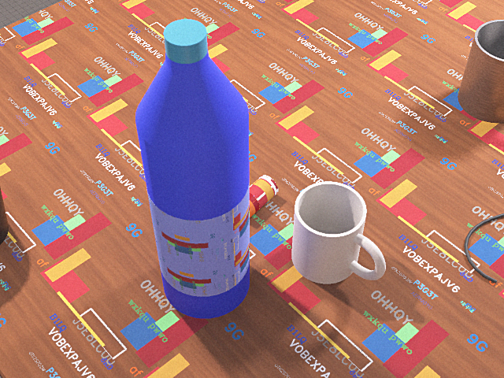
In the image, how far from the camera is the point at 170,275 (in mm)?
679

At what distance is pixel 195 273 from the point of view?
658 millimetres

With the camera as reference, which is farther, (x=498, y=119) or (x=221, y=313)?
(x=498, y=119)

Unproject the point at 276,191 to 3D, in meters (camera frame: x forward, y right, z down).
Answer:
(0.804, 0.026, 0.003)

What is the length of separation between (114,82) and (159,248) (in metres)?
0.35

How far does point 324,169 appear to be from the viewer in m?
0.84

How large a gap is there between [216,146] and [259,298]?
0.24m

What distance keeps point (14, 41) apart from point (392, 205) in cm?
56.1

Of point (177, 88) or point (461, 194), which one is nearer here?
point (177, 88)

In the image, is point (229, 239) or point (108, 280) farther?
point (108, 280)

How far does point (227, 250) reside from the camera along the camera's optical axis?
0.64 m

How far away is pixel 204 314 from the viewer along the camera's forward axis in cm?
71.1

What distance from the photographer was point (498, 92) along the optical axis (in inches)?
33.81

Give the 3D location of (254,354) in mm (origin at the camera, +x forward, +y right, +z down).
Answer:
(691, 3, 156)

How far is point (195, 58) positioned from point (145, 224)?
32.0 cm

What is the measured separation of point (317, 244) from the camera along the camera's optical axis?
69.7cm

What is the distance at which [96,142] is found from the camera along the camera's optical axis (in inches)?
34.39

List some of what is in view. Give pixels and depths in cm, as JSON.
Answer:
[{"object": "bottle", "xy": [197, 176], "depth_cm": 55.8}]
